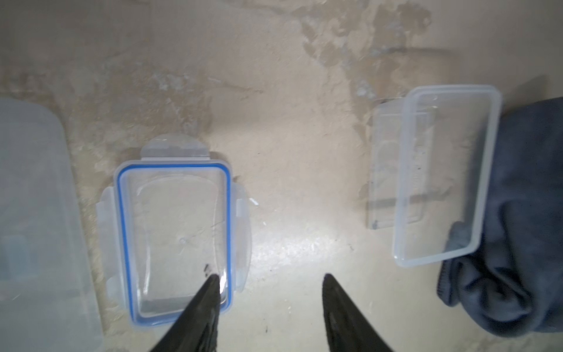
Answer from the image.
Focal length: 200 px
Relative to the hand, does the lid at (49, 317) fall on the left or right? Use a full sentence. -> In the photo, the lid at (49, 317) is found to the left of the gripper.
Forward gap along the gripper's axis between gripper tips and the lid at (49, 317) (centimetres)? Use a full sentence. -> For the fingertips to be even with the lid at (49, 317), the arm must advance 2.4 cm.
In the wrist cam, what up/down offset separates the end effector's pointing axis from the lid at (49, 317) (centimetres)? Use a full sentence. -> Seen from the wrist camera, the lid at (49, 317) sits off the gripper axis vertically, at 7.4 cm down.
